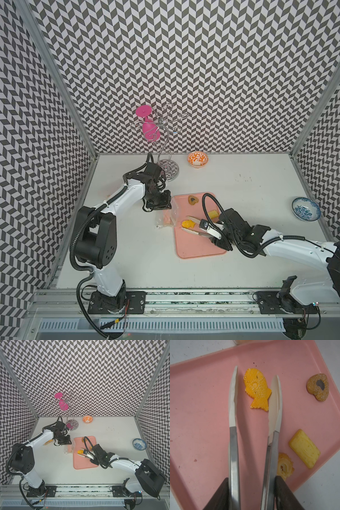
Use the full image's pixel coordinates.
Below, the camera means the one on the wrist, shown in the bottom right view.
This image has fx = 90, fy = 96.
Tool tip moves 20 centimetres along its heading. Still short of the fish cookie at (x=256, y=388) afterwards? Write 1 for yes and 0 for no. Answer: 0
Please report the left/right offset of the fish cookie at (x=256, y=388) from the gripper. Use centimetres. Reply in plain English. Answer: The lateral offset of the fish cookie at (x=256, y=388) from the gripper fingertips is 1.2 centimetres right.
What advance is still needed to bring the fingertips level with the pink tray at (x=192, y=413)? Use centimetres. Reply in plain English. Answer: In the gripper's forward direction, the gap from the tips to the pink tray at (x=192, y=413) measures 6.4 centimetres.
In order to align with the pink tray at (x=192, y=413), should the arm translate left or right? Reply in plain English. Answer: The lateral correction needed for the pink tray at (x=192, y=413) is to the left.
